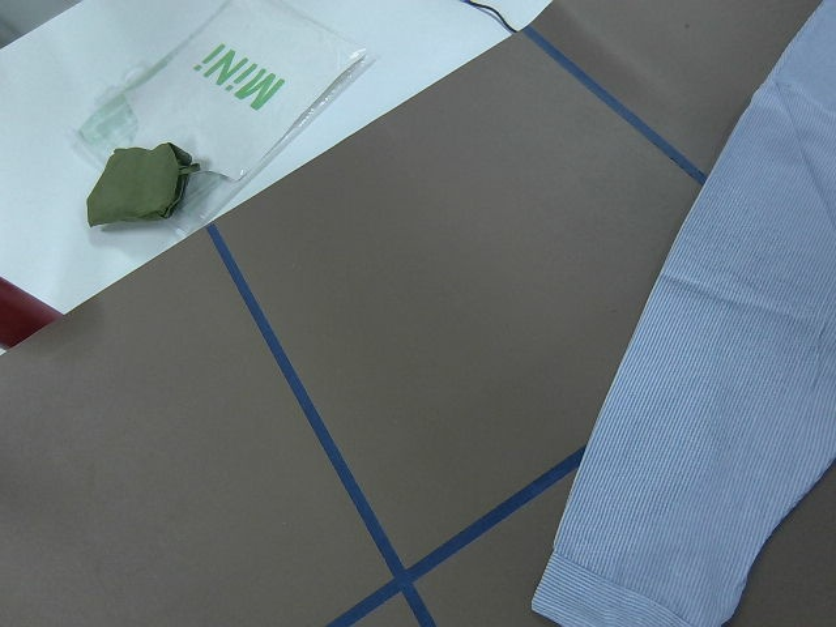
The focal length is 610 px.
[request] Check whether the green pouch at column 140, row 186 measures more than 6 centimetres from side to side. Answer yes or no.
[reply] Yes.
